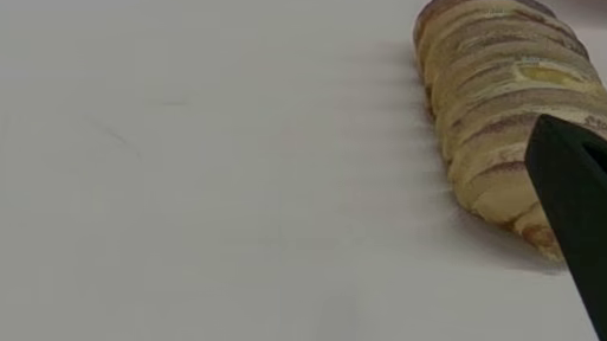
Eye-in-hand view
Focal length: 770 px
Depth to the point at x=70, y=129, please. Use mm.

303

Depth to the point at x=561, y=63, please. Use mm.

314

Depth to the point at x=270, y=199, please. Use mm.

290

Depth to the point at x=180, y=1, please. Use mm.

395

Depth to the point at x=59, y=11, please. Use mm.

372

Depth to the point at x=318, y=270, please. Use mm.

266

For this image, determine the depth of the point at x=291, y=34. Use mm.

384

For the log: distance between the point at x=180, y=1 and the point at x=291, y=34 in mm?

62

